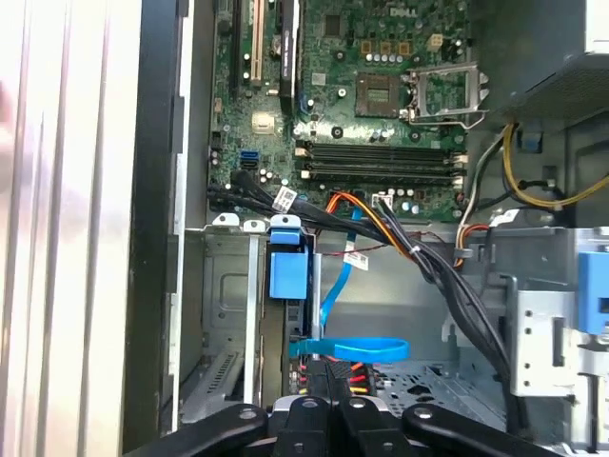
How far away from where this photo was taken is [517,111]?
0.32 meters

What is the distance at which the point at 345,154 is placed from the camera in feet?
1.17

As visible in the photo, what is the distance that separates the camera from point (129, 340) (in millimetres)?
200

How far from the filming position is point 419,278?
381 mm

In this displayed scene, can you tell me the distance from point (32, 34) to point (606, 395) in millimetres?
565

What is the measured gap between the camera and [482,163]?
0.36 metres

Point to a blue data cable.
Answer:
(352,347)

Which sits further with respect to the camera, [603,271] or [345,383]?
[603,271]

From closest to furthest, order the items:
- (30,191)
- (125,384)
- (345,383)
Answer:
(345,383) < (125,384) < (30,191)

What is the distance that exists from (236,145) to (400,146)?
157mm

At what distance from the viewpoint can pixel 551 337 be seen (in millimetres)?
217

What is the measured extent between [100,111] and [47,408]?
301mm

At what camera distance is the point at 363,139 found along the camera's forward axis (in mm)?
363

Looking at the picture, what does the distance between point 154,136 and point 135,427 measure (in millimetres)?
156

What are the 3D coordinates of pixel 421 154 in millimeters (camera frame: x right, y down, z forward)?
(113, -76, 359)

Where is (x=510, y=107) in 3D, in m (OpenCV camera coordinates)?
(0.174, -0.107, 0.313)

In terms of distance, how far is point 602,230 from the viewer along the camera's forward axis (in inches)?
8.45

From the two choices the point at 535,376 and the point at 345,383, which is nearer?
the point at 345,383
